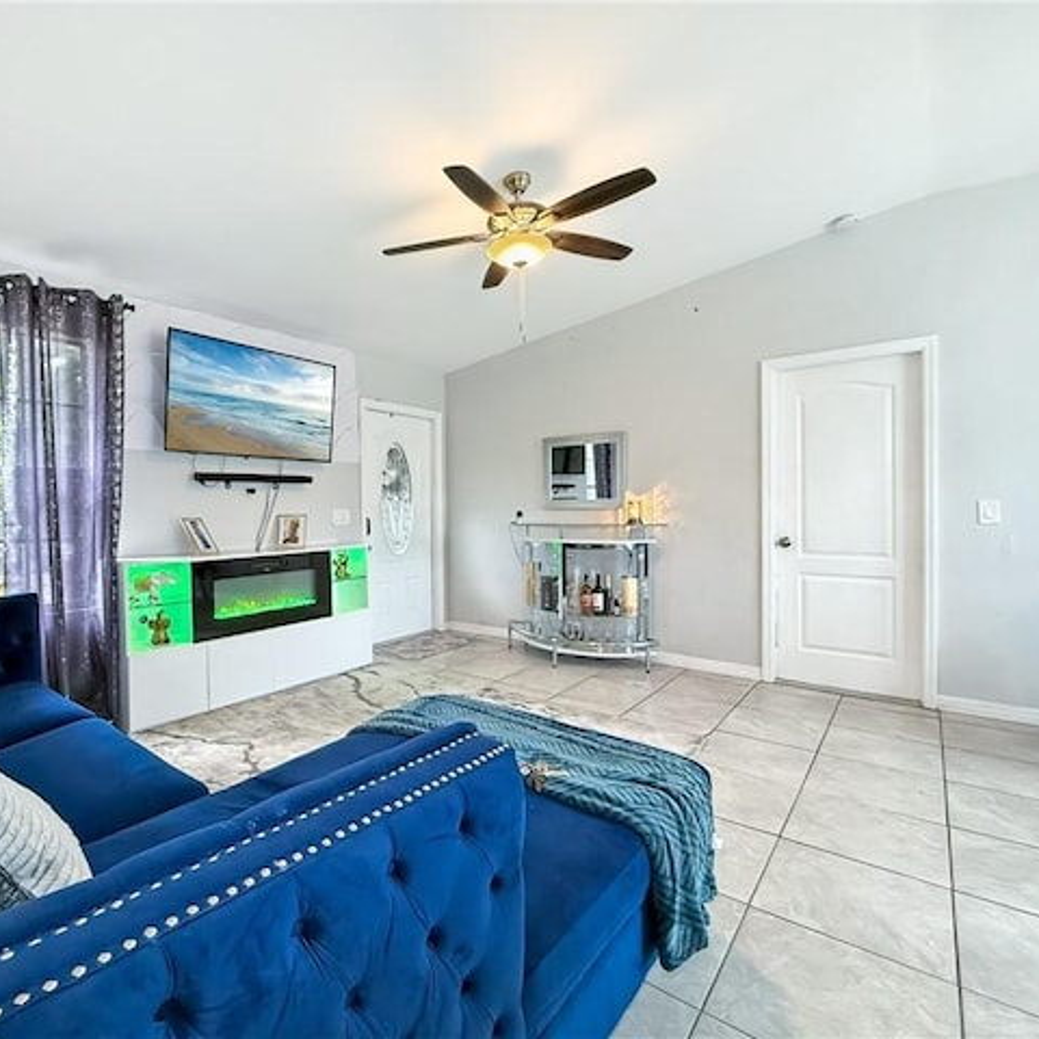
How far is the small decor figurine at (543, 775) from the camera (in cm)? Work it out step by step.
Opposite edges: (521, 772), (567, 773)
True size ≈ 12.6 cm
Size in the image = √((567 - 521)² + (773 - 772)²) = 46 px
Focal length ≈ 600 px
Depth = focal length · true size / size in the image = 600 · 12.6 / 46 = 164.3 cm
